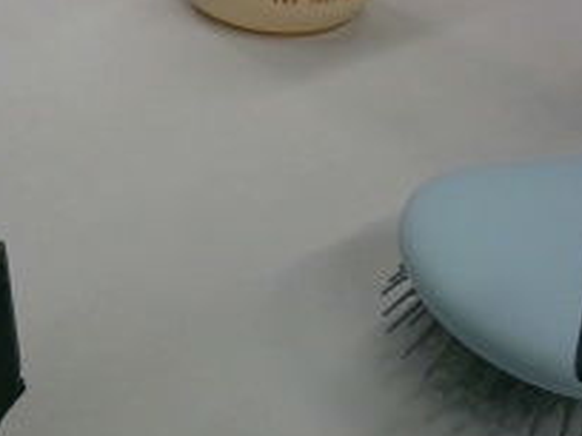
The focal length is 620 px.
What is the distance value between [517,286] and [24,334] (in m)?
0.128

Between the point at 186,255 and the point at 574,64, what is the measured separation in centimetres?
23.4

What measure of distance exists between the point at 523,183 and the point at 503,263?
0.035 meters

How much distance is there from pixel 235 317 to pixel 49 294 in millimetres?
54

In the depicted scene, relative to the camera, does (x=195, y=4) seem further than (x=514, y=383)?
Yes

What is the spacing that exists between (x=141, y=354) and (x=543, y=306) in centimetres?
10.1

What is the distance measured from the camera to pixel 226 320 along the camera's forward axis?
6.90 inches

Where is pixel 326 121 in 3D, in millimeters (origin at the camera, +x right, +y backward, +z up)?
(14, -256, 40)

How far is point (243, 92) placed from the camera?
0.265 meters

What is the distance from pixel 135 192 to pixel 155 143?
29 millimetres

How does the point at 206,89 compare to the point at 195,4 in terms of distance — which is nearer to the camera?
the point at 206,89

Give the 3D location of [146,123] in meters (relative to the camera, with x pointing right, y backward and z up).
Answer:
(-0.057, -0.240, 0.037)

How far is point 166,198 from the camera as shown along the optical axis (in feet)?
0.689

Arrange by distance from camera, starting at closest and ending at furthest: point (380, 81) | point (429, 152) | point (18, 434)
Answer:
point (18, 434) → point (429, 152) → point (380, 81)

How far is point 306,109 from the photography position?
262 mm

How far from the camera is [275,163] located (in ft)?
0.760

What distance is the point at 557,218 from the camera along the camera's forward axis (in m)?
0.172

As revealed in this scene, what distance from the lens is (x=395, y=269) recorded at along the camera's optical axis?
19.9 cm

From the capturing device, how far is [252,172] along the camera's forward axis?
0.226 metres

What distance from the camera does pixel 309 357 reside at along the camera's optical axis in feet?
0.558

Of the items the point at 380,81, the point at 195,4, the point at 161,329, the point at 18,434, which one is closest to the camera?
the point at 18,434

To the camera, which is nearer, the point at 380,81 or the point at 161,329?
the point at 161,329

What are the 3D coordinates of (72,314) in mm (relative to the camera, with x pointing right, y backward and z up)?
(-61, -169, -27)
